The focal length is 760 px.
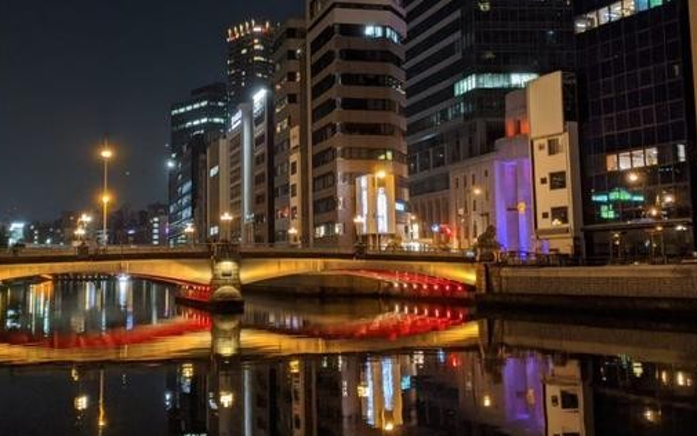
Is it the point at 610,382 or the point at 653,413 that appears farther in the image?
the point at 610,382

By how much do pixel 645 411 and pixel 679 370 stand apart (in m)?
10.0

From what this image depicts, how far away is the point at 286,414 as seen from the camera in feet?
94.1

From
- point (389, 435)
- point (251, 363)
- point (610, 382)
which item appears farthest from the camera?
point (251, 363)

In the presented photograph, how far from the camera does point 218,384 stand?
35381 millimetres

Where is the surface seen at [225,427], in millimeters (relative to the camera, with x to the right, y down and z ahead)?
(-4370, 7393, 26864)

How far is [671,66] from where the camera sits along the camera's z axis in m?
79.3

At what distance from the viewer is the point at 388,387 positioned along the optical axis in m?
34.3

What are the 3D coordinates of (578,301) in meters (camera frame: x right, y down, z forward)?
(18.90, 6.85, 65.33)

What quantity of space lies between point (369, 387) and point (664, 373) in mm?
13866

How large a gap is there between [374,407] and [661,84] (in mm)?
62708

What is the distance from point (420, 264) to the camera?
247ft

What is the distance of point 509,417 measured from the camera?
93.0 ft

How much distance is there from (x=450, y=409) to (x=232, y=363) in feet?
52.3

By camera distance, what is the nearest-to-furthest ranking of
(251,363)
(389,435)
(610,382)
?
(389,435) → (610,382) → (251,363)

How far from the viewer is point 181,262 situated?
7192cm

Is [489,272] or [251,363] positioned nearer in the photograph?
[251,363]

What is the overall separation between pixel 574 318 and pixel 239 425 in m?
42.5

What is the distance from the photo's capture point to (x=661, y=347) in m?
45.9

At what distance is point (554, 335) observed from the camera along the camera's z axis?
5327cm

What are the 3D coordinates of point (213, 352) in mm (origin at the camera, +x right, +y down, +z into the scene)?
(-8399, 8321, 46737)

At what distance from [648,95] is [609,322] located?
32.0 meters

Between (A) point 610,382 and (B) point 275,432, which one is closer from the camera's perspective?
(B) point 275,432
